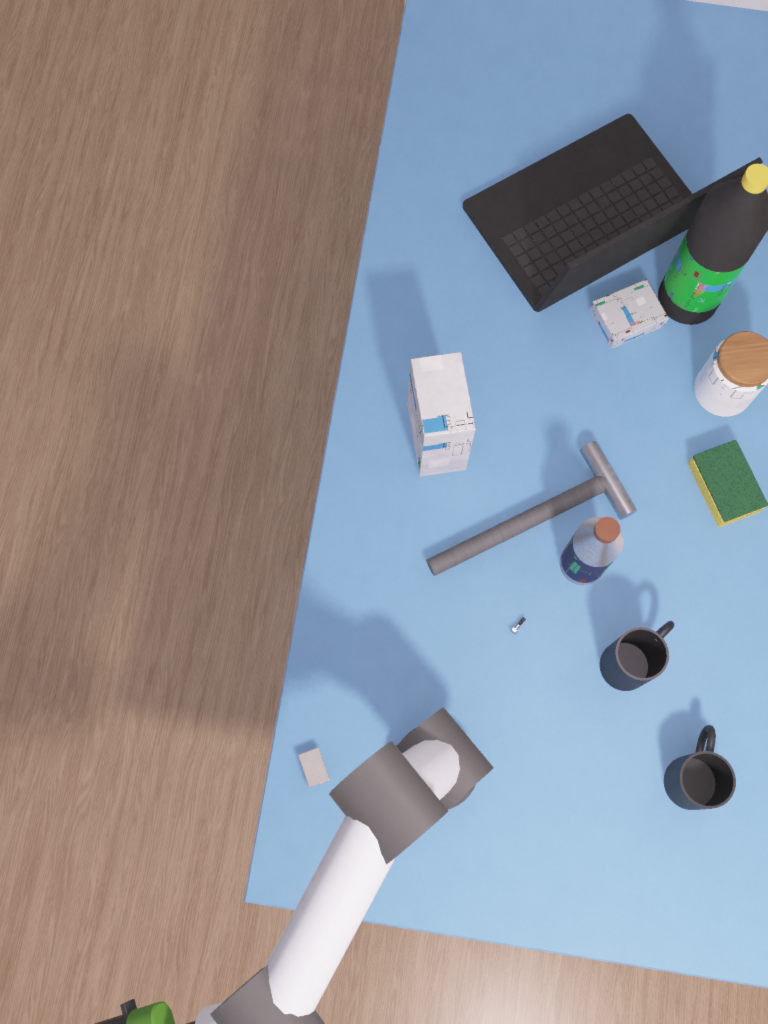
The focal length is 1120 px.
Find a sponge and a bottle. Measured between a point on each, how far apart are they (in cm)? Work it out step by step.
Sponge: at (727, 483), depth ~ 150.6 cm
Bottle: at (591, 550), depth ~ 136.9 cm
Offset in the image plane ~ 22.4 cm
Depth offset = 150.6 - 136.9 = 13.7 cm
Distance = sqrt(offset in the image plane**2 + depth offset**2) = sqrt(22.4**2 + 13.7**2) = 26.3 cm
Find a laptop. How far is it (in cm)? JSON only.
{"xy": [585, 211], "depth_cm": 164.2}
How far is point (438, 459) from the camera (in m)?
1.482
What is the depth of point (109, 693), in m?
2.075
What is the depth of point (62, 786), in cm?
202.8
